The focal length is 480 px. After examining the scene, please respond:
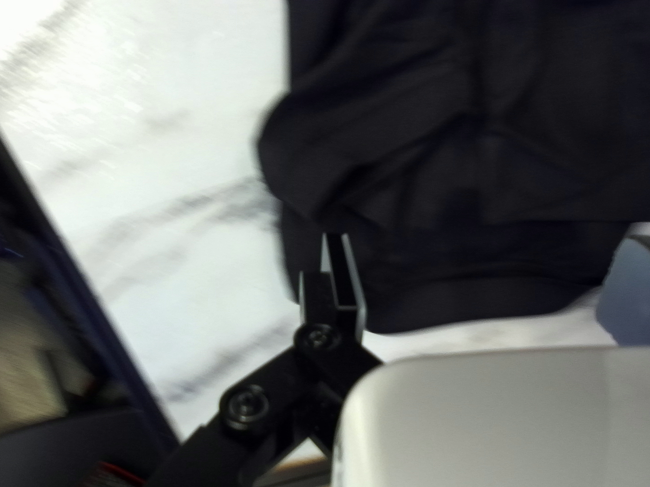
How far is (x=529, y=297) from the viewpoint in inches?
14.53

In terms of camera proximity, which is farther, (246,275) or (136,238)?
(246,275)

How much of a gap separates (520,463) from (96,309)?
373 mm

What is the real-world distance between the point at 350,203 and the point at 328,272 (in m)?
0.21

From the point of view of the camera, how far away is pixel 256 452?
8.8 cm

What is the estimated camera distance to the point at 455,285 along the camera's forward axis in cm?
36.5

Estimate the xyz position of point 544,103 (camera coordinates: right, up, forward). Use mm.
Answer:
(143, 92, 327)

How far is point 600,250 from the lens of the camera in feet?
1.15

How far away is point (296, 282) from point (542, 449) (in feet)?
0.96

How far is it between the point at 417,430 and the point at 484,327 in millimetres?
371

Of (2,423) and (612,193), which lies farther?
(2,423)

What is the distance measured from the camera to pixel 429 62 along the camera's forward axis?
0.982ft

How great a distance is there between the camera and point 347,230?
13.17 inches

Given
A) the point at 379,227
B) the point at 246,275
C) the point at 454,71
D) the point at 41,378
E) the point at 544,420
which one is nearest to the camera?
the point at 544,420

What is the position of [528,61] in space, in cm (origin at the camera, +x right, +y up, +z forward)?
(12.4, 11.2, 30.4)

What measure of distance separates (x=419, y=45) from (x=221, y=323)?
0.25 meters

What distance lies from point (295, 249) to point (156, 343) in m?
0.15

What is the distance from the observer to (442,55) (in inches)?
11.73

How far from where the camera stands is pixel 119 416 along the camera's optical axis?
2.138 ft

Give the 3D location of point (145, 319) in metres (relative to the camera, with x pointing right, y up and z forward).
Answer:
(-0.146, -0.062, 0.374)

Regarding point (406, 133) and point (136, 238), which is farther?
point (136, 238)

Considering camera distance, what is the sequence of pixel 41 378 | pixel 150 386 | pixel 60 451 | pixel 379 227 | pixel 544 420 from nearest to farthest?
pixel 544 420, pixel 379 227, pixel 150 386, pixel 60 451, pixel 41 378

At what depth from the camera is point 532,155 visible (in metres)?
0.33
